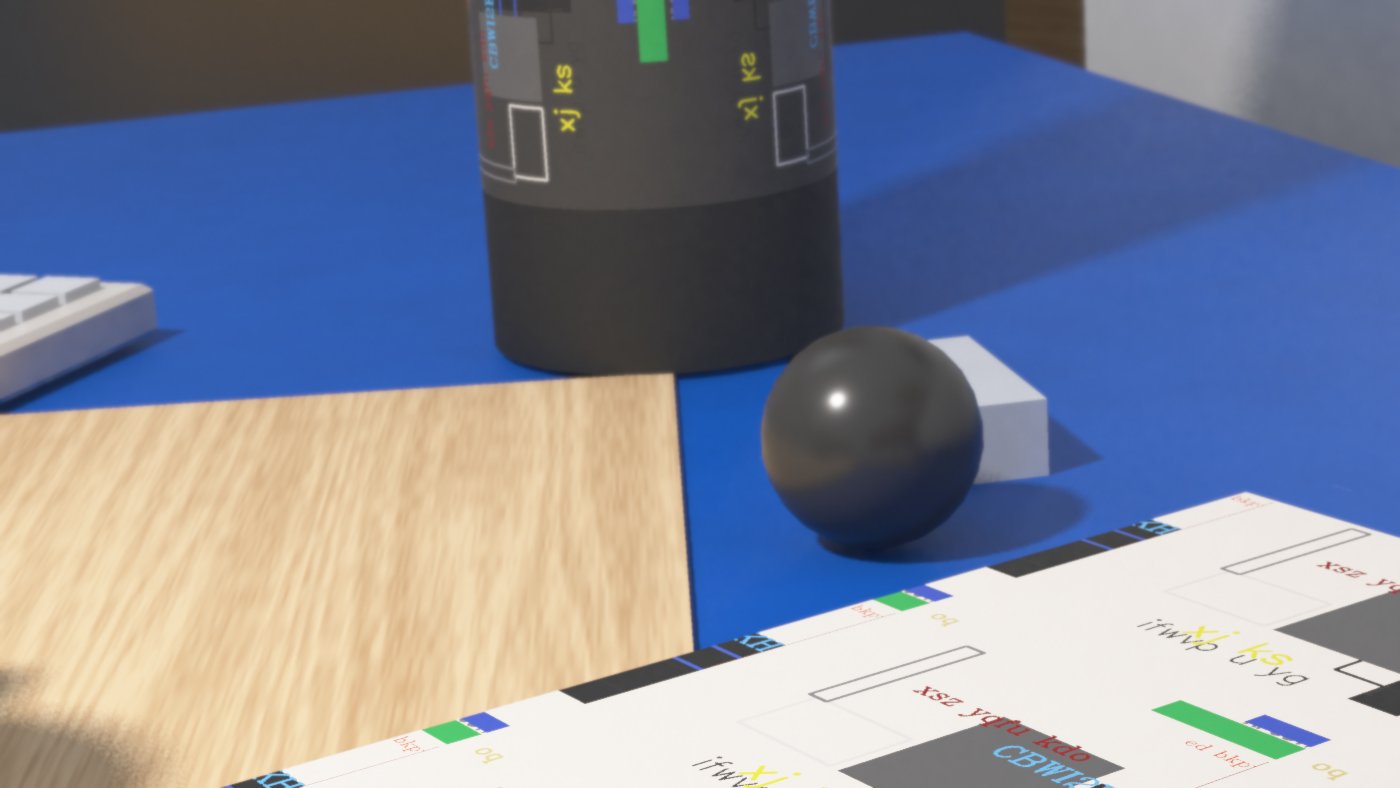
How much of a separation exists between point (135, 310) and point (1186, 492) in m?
0.297

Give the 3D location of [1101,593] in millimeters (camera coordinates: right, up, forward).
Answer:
(60, -30, 446)

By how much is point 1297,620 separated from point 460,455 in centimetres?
25.7

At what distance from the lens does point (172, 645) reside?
0.536 meters

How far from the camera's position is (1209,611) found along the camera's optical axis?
435mm

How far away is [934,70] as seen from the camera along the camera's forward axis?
1.125 meters

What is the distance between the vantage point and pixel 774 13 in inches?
27.21

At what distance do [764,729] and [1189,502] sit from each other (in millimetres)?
209

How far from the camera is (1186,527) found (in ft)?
1.555

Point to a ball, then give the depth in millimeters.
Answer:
(872, 437), 548 millimeters

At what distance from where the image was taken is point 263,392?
28.16 inches

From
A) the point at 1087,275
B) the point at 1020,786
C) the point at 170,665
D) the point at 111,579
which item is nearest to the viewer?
the point at 1020,786

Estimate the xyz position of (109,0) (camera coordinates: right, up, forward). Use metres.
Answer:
(-0.701, 0.467, 3.519)

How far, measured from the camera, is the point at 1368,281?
0.759 metres

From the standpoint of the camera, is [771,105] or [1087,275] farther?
[1087,275]

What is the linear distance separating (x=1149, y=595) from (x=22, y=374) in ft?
1.177

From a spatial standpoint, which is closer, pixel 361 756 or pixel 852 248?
pixel 361 756

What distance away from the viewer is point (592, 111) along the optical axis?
2.255ft
